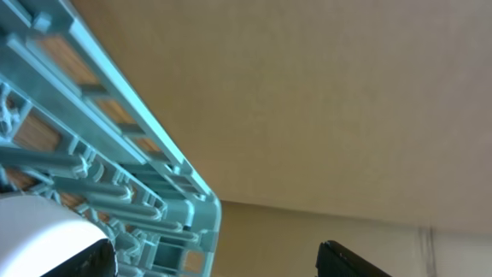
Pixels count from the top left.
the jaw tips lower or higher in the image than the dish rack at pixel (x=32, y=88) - Lower
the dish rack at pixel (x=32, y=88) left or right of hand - Left
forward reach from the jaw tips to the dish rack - 0.11 m
